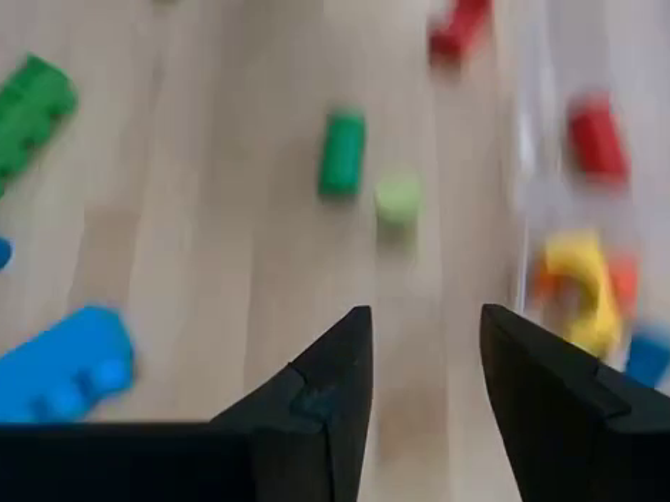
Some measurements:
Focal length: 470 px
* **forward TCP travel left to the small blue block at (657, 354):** 14 cm.
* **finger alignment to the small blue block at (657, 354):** Right by 15 cm, down by 9 cm.
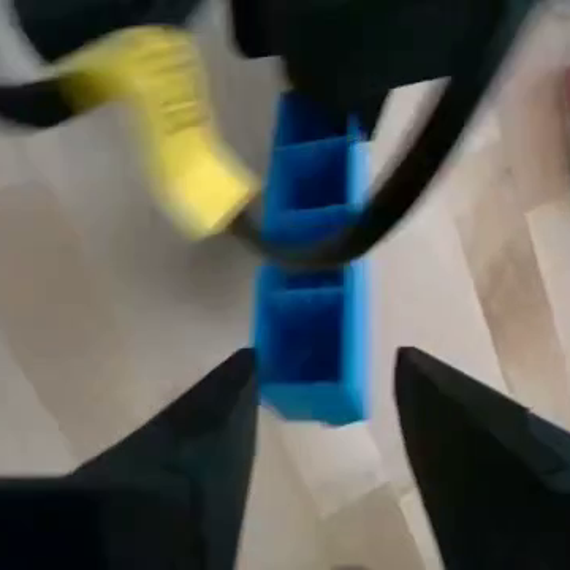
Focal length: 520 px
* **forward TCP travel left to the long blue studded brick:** 6 cm.
